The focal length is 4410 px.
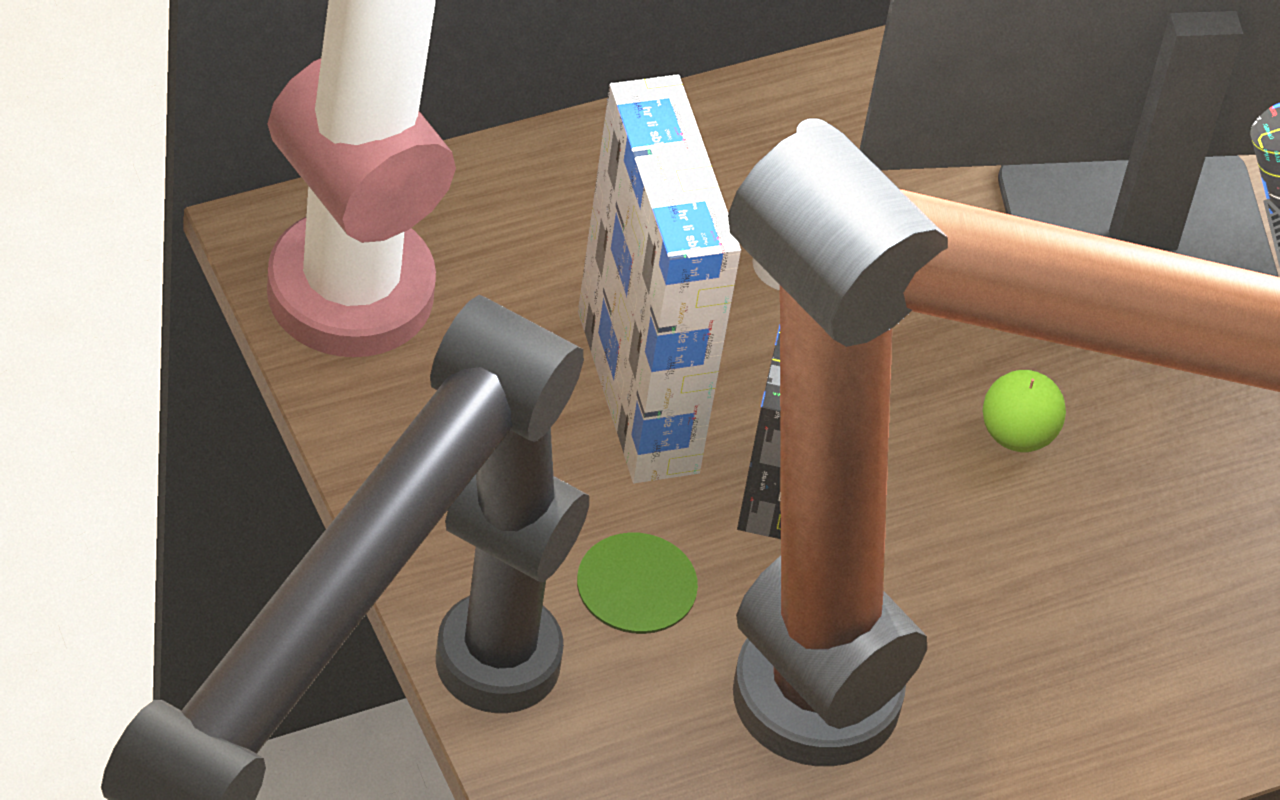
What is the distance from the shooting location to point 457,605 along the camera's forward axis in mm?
3406

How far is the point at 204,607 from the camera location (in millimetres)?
4143

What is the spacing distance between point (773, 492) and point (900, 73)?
359mm

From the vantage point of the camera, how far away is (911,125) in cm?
360.0

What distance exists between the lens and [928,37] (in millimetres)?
3517

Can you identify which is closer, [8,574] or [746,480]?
[746,480]

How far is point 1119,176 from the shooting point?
3783 millimetres

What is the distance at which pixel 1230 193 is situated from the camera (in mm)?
3784

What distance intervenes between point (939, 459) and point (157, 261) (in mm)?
1392

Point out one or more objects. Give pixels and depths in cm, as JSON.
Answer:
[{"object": "monitor", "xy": [1089, 112], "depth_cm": 361.9}]

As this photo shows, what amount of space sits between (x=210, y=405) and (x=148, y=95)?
1050mm

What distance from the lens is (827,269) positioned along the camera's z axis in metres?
2.852

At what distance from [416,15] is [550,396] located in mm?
419

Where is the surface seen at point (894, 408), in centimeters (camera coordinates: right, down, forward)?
(20.9, 0.7, 361.4)

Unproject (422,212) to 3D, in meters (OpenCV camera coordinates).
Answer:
(-0.173, -0.149, 3.497)

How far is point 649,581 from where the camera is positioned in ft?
11.405

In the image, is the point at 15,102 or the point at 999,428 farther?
the point at 15,102

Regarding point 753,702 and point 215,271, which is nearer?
point 753,702
